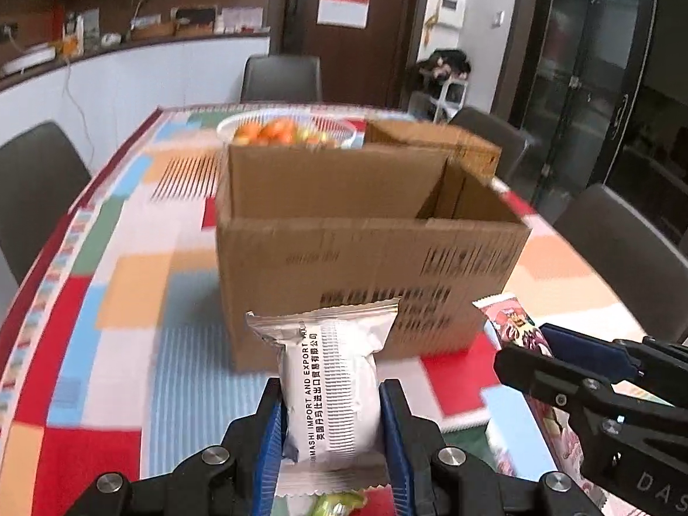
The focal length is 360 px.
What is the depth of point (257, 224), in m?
0.20
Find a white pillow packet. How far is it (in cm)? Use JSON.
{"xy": [325, 348], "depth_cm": 10.6}
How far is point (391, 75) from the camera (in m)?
2.20
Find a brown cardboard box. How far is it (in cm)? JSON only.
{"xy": [329, 226], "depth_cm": 21.0}
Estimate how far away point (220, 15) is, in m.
1.53
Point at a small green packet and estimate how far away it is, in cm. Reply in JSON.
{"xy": [329, 511], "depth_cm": 21.1}
